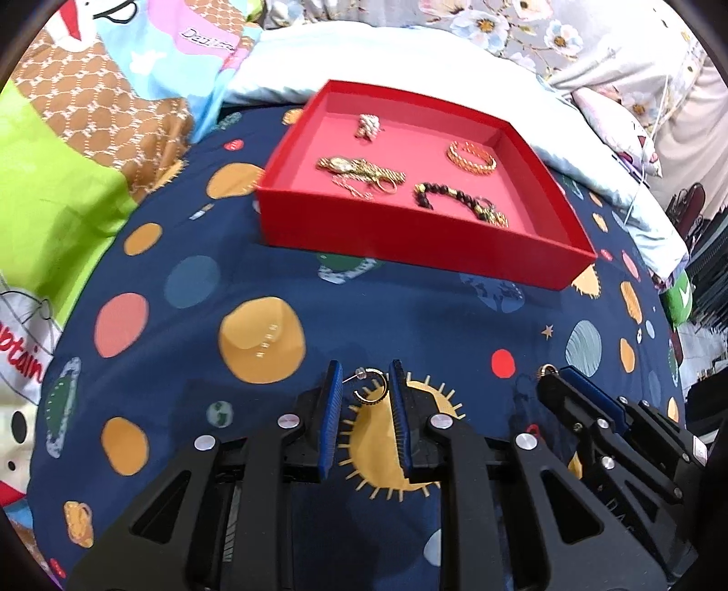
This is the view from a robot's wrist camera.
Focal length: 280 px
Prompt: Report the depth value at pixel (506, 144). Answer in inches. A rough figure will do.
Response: Maybe 11 in.

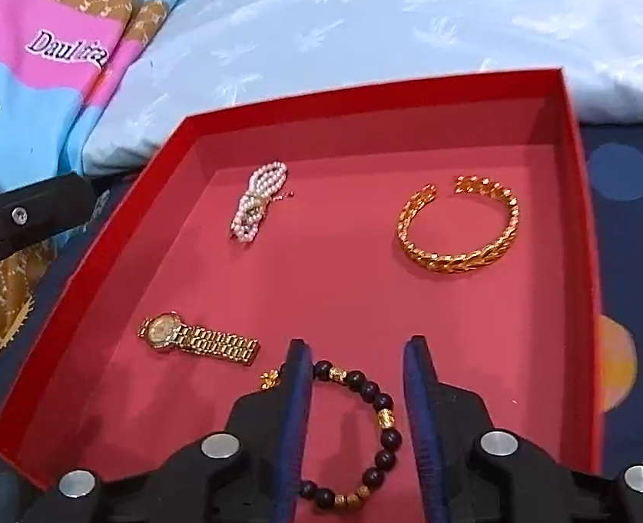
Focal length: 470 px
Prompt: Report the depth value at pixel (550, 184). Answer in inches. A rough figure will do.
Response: Maybe 9 in.

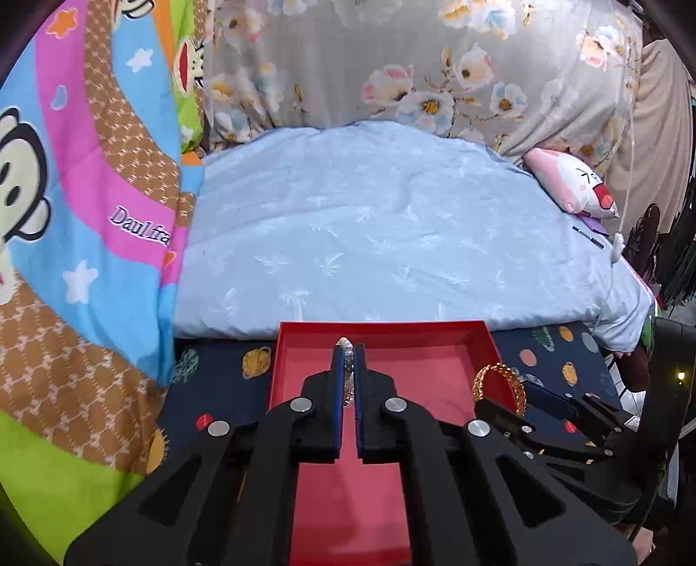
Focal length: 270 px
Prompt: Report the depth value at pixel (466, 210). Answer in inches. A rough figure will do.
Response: Maybe 21 in.

